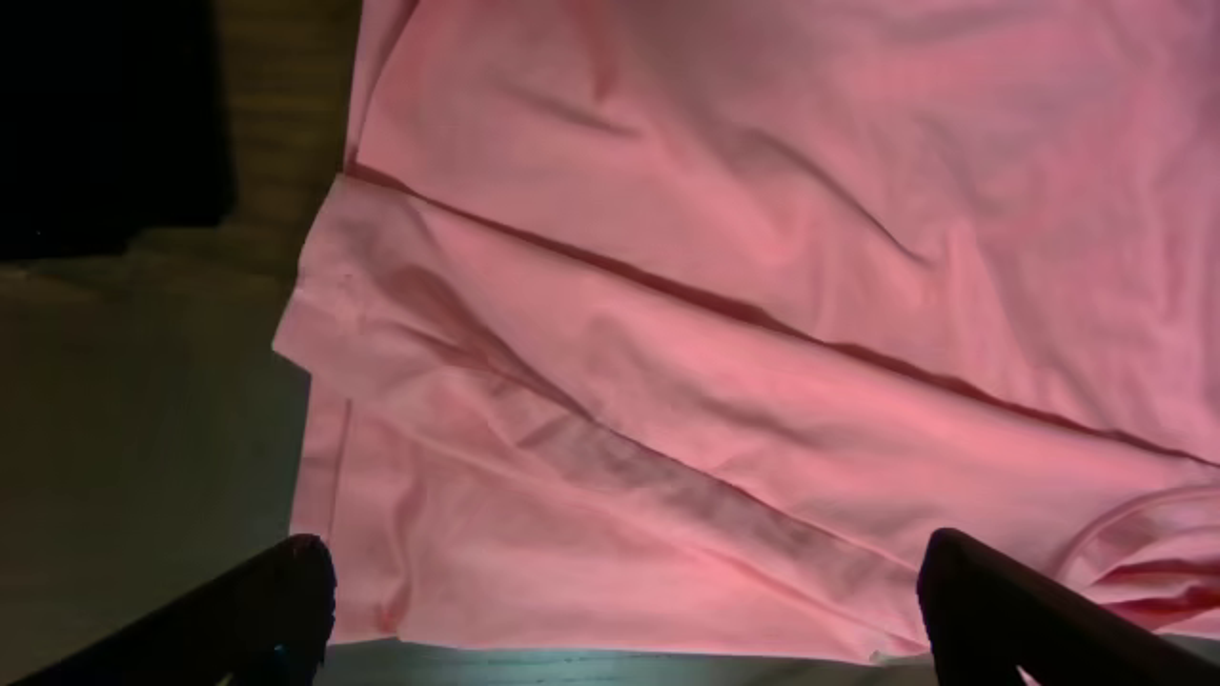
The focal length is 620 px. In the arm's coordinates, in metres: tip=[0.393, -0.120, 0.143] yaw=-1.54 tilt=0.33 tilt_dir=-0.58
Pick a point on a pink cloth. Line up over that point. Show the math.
Pink cloth: at (755, 303)
Where the gripper would land: (538, 361)
Gap right in the image ≈ 0.087 m
Gap up in the image ≈ 0.021 m
Image right, in the arm's axes = (cos(yaw), sin(yaw)) = (cos(-1.54), sin(-1.54)) = (0.031, -1.000)
Image up, in the arm's axes = (-sin(yaw), cos(yaw)) = (1.000, 0.031)
Move = gap right × image right + gap up × image up = 0.087 × (0.031, -1.000) + 0.021 × (1.000, 0.031) = (0.024, -0.086) m
Goal = tip + move = (0.393, -0.120) + (0.024, -0.086) = (0.417, -0.206) m
Length of the move = √(0.024² + (-0.086)²) = 0.089 m
Lined up already (within 0.02 m)? 0.089 ≥ 0.02, so no
